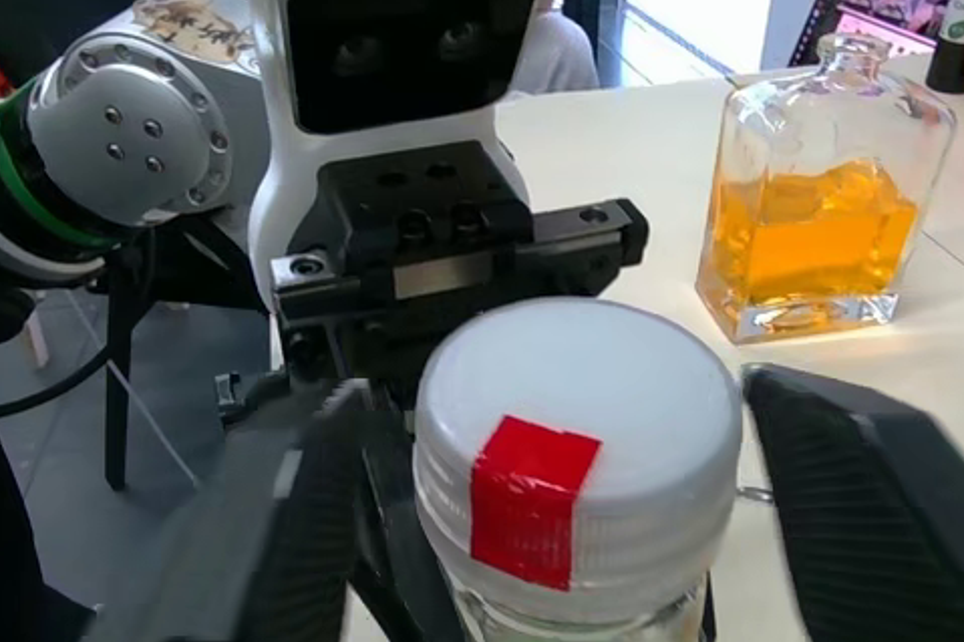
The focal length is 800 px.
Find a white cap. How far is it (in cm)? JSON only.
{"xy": [576, 443], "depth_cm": 7.8}
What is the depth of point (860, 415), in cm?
7.7
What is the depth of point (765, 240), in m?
0.37
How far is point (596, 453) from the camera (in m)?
0.08
